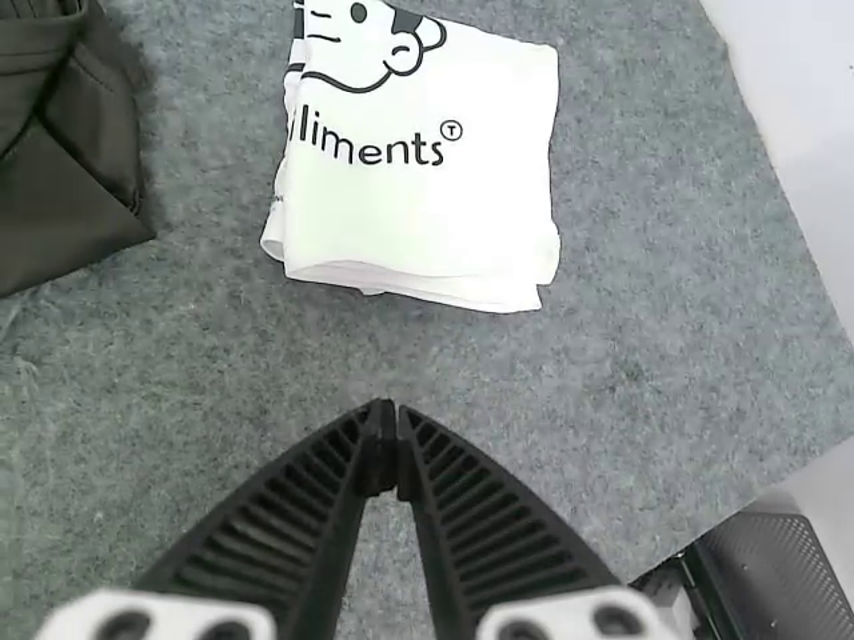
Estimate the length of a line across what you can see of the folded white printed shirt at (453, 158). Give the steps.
True size ≈ 14.1 cm
Edge pixels: (287, 136), (550, 172)
Size in the image = √((550 − 287)² + (172 − 136)²) = 265 px
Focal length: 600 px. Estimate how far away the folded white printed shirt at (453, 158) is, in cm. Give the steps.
Distance = focal length × true size / size in the image = 600 × 14.1 / 265 = 31.9 cm
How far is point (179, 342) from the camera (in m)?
0.270
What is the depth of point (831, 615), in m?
0.748
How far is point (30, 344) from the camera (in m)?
0.248
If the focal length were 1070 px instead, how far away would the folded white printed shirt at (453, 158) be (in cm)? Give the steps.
Distance = focal length × true size / size in the image = 1070 × 14.1 / 265 = 56.9 cm
